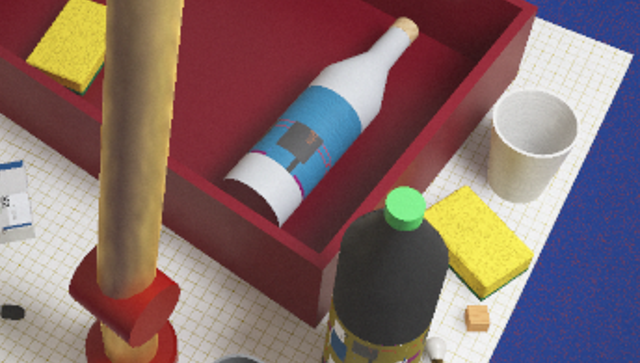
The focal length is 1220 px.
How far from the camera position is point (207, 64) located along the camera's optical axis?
1410mm

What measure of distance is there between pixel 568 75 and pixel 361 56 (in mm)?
250

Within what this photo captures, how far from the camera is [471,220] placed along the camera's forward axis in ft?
4.21

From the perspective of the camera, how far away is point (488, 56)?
50.86 inches

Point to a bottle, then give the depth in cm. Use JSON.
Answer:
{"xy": [317, 129], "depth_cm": 128.0}

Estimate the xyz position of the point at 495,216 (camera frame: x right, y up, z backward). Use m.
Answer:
(0.176, -0.035, -1.289)

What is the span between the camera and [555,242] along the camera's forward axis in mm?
2115

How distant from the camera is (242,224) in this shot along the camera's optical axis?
1176 millimetres

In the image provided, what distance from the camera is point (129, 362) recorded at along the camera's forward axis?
1152 millimetres

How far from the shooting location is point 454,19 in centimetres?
140.6

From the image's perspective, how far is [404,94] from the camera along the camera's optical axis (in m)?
1.41

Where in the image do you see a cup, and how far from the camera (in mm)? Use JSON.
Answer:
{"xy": [534, 133], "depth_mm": 1334}

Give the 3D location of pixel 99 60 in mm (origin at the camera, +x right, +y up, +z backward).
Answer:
(-250, 137, -1378)
